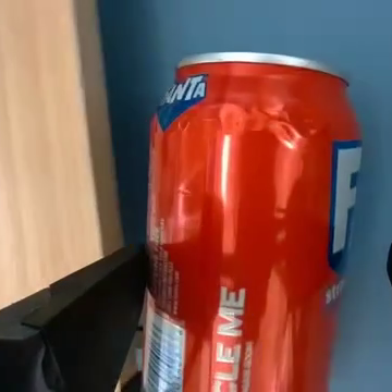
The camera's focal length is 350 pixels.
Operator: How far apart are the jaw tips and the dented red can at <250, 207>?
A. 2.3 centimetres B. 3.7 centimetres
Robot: B. 3.7 centimetres
